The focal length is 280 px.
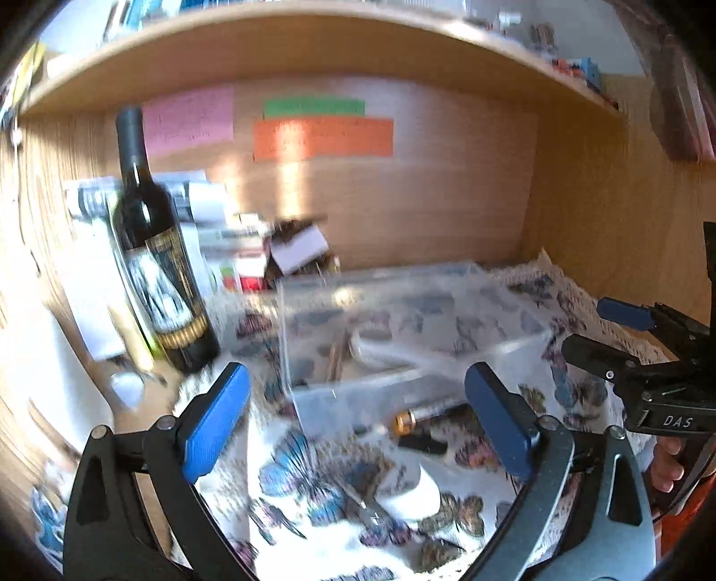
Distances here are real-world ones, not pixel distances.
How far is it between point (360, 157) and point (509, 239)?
0.360 meters

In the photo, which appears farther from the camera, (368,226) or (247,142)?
(368,226)

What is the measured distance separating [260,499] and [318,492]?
4.6 centimetres

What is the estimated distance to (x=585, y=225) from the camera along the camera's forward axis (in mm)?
345

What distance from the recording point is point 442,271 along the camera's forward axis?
348 millimetres

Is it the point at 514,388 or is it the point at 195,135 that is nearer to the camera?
the point at 514,388

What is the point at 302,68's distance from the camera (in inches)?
10.14

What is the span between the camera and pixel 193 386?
0.248 m

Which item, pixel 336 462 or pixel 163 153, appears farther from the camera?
pixel 163 153

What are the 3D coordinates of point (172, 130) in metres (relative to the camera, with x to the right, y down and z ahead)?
(-0.267, -0.229, 0.278)

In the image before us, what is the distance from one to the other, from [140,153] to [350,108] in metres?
0.286

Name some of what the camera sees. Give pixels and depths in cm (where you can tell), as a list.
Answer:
- clear plastic box (402, 313)
- butterfly cloth (313, 482): 17.5 cm
- dark wine bottle (155, 250): 19.3 cm

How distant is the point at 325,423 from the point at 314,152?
1.134ft

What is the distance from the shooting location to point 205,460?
0.063 meters

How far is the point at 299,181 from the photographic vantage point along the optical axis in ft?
1.234

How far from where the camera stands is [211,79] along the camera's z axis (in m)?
0.237

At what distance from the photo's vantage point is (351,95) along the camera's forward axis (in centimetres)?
32.4

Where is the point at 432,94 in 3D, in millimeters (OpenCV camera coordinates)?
(116, -308, 342)
